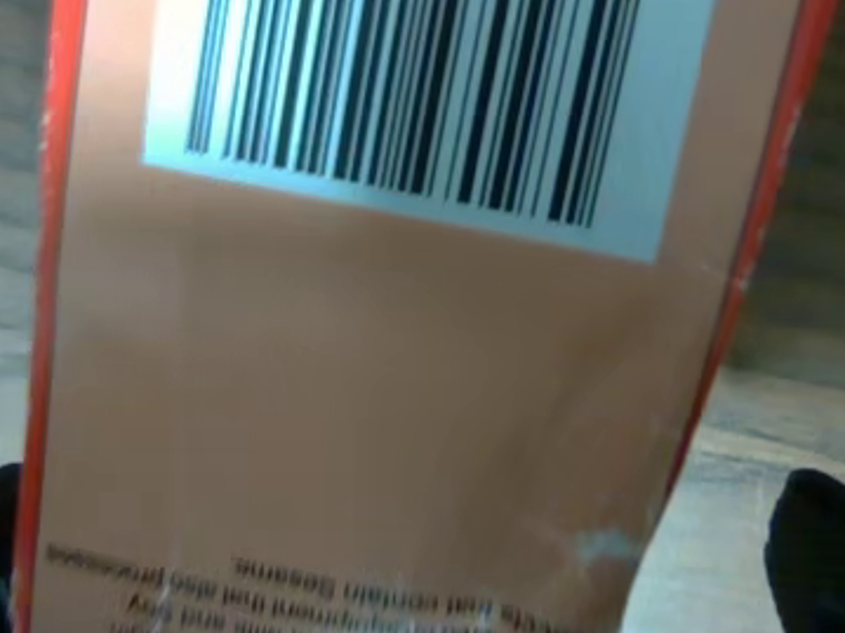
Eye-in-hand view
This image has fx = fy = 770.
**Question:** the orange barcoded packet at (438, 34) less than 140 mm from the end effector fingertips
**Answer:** yes

